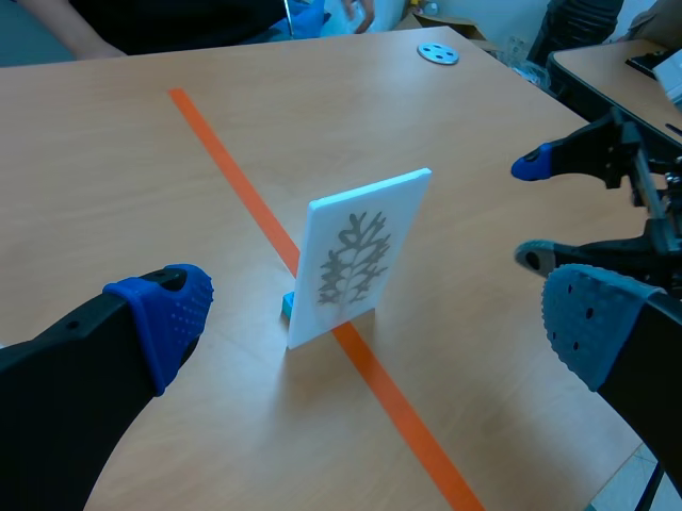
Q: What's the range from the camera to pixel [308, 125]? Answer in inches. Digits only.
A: 20
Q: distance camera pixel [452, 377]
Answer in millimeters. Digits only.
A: 341
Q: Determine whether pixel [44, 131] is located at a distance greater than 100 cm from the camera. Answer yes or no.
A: no
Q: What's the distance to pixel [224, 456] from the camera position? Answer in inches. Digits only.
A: 11
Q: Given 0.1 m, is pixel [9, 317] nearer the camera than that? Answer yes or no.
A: no
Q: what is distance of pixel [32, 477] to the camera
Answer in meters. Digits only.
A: 0.06
